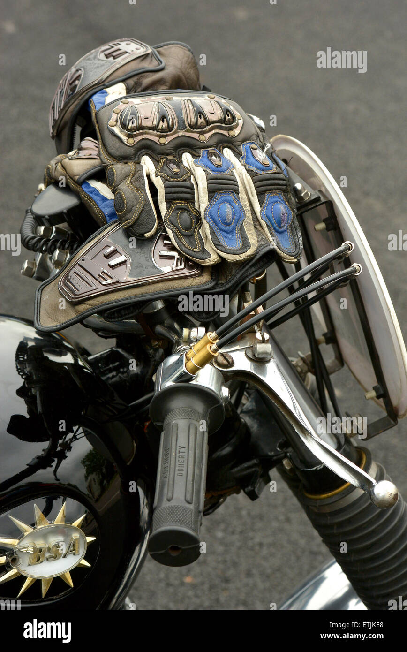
In this image, the depth of the ribbed grip at (179, 489) is roughly 597 millimetres.
The range from the camera to the chrome brake lever at (300, 413) is 662 millimetres.
Point (395, 377) is at a depth of 707 millimetres.
The 3D distance between the ribbed grip at (179, 489) and the chrome brake lever at (300, 413) comes to 110 millimetres.
Along the camera's viewing axis, point (276, 201) is 689 millimetres out.
The distance from point (276, 201) to point (61, 433) is 222 millimetres.
In camera coordinates, point (61, 433) has a depth of 698 millimetres.
Measured from the camera, point (189, 270) is 661 millimetres away.
